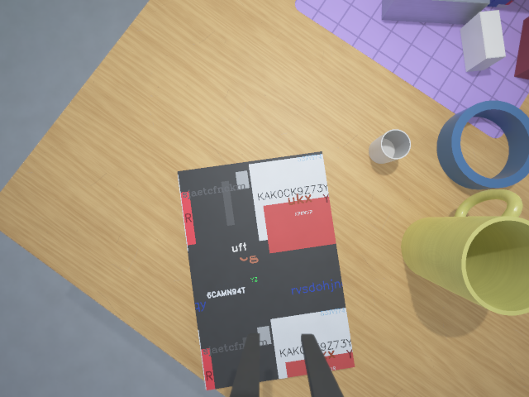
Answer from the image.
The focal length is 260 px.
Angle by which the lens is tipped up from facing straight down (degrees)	2 deg
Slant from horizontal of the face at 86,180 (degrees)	0 deg
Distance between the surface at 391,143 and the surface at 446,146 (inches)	2.2 inches
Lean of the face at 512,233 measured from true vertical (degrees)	2 deg
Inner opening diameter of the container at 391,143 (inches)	1.1 inches
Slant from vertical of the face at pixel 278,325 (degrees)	90 deg
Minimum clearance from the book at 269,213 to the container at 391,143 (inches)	2.2 inches
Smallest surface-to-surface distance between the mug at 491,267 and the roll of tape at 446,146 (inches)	0.7 inches
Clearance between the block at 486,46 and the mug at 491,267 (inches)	5.7 inches
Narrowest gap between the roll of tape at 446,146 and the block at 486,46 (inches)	1.7 inches
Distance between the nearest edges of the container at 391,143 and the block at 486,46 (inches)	4.9 inches
